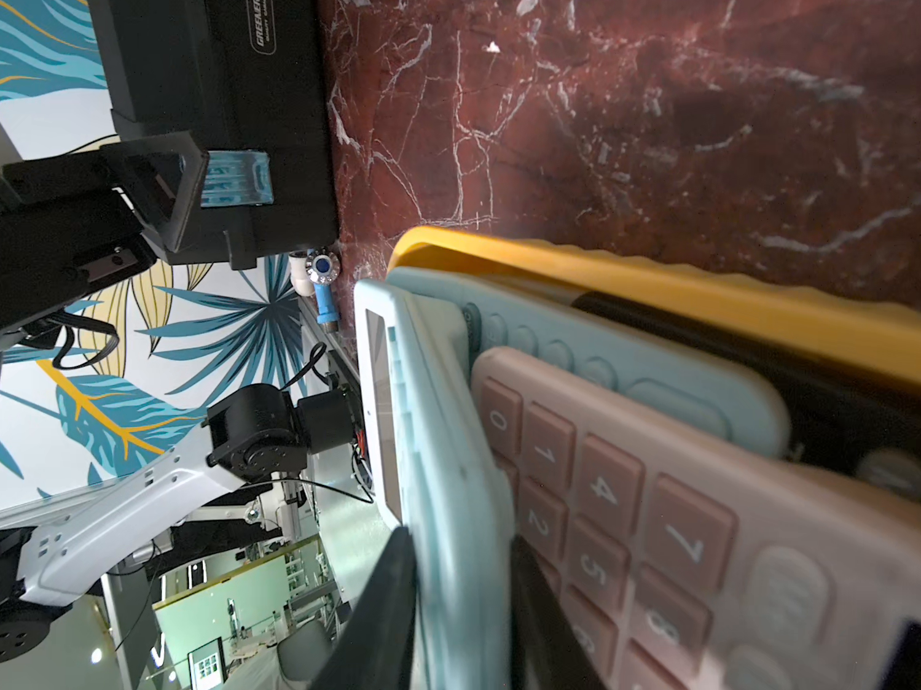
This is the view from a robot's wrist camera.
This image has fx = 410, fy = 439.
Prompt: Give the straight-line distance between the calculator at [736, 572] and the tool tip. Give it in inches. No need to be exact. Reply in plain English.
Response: About 2 inches.

